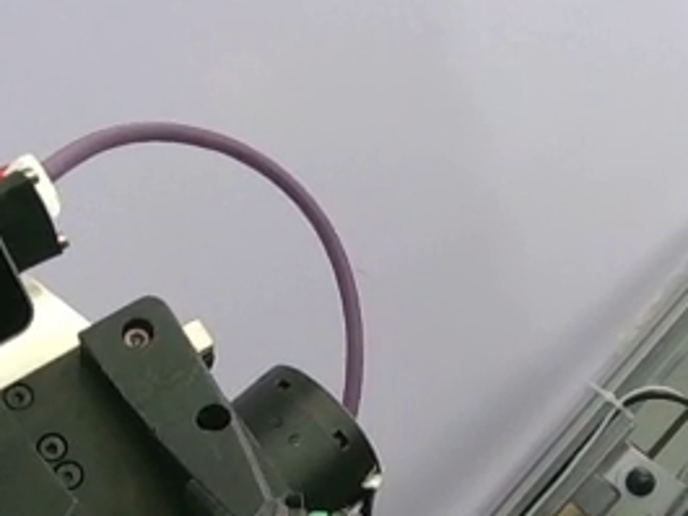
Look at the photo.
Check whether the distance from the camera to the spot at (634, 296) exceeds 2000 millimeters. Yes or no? No
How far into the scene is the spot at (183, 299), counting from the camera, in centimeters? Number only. 74.4
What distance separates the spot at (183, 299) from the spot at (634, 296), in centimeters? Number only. 35.3
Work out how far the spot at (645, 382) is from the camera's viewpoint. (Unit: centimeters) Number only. 79.5
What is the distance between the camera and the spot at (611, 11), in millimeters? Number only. 770
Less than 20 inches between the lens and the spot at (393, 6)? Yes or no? No
